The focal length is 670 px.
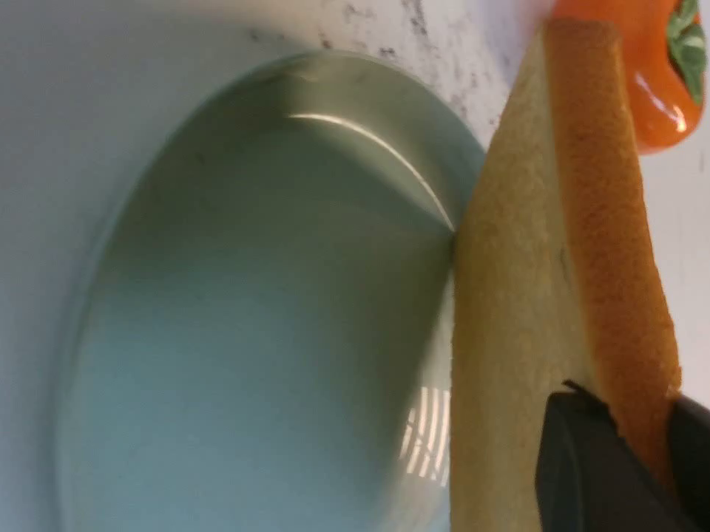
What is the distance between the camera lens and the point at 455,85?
272 mm

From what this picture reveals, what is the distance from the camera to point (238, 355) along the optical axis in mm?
165

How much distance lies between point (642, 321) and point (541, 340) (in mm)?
26

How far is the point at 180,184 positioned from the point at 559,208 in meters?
0.085

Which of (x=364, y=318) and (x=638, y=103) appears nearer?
(x=364, y=318)

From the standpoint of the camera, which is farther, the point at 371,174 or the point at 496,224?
the point at 371,174

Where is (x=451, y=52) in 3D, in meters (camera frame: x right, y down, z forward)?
(0.039, -0.087, 0.272)

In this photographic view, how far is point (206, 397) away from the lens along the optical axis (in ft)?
0.515

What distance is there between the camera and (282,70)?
0.178m

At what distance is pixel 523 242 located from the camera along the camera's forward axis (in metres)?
0.141

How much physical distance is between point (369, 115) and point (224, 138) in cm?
5.7

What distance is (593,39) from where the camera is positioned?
0.427 ft

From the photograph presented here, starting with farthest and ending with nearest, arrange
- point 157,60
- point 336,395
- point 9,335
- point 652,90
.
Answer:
point 652,90, point 336,395, point 157,60, point 9,335

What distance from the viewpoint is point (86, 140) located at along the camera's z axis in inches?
5.56

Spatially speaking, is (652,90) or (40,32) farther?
(652,90)

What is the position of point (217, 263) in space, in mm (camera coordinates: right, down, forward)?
(-33, -1, 160)

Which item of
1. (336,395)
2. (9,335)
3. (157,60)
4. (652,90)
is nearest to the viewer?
(9,335)

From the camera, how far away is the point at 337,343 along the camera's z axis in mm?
192

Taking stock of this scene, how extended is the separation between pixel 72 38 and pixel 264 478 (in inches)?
4.44

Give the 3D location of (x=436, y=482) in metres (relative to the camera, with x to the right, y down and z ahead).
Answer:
(0.027, 0.073, 0.223)

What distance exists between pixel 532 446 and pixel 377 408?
0.274ft

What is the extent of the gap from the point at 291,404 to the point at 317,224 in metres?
0.050

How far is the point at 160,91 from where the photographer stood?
0.156 metres
